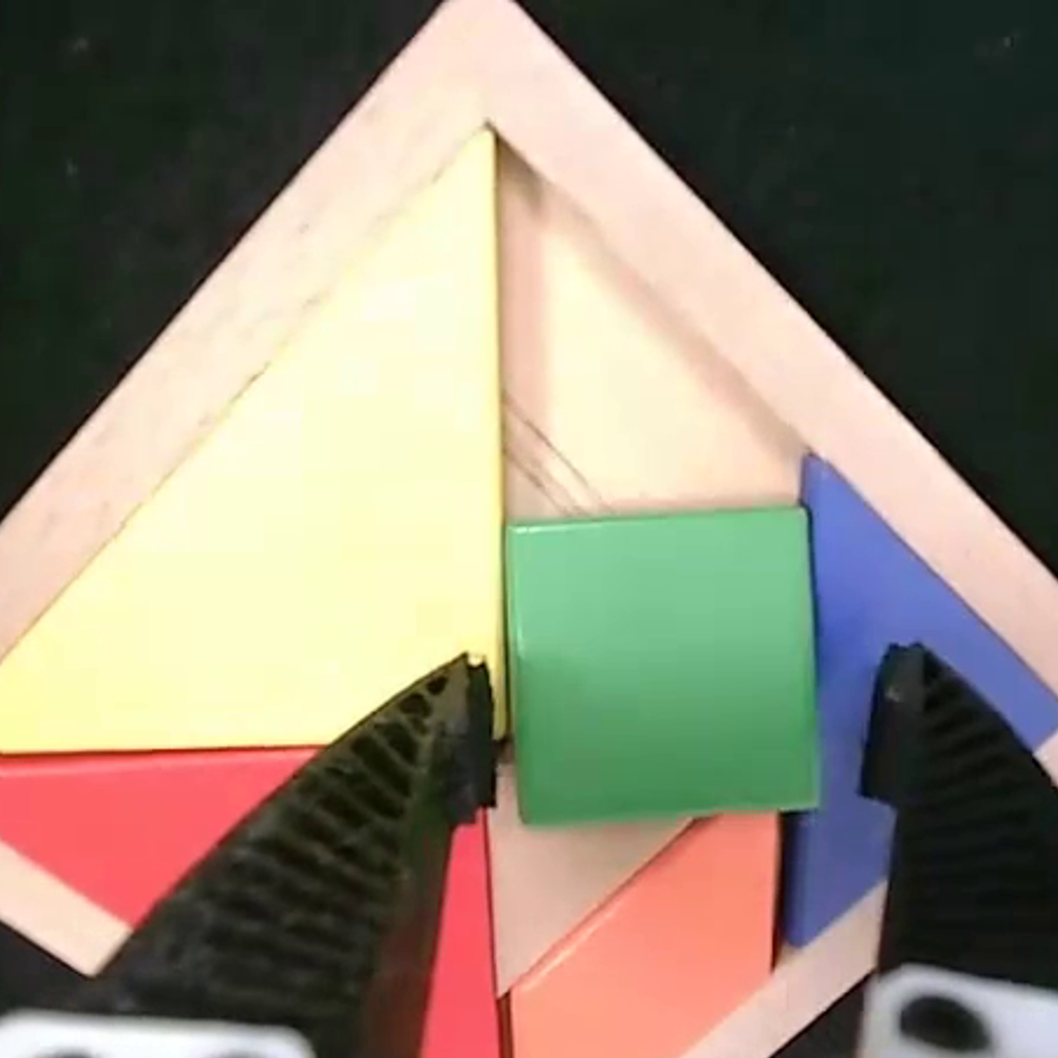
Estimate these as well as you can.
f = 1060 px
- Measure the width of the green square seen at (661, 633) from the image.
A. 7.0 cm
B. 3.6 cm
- B
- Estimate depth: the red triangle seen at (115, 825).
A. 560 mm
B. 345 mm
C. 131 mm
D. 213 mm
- C
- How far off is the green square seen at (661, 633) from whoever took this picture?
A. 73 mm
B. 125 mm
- B
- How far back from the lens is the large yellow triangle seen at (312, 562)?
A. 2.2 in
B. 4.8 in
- B
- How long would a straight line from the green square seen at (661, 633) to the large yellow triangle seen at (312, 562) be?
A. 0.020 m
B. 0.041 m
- B
